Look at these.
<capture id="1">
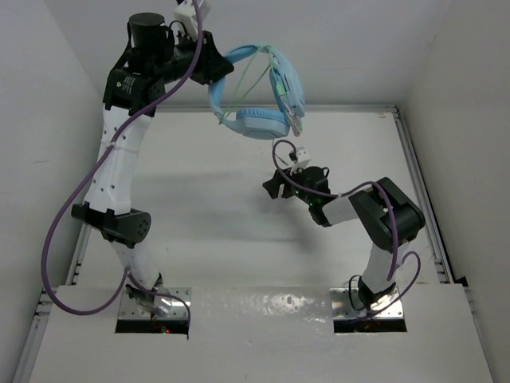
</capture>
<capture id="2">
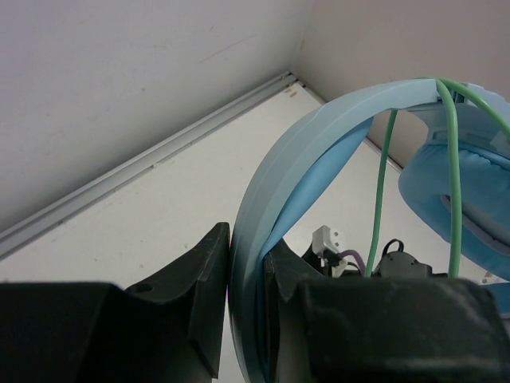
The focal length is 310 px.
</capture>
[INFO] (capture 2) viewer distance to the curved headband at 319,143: 4 inches.
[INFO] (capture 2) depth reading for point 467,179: 6 inches.
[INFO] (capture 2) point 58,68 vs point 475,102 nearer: Point 475,102.
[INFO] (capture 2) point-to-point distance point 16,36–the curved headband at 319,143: 18 inches.
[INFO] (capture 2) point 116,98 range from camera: 22 inches.
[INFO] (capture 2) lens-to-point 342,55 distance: 32 inches.
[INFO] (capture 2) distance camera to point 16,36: 15 inches.
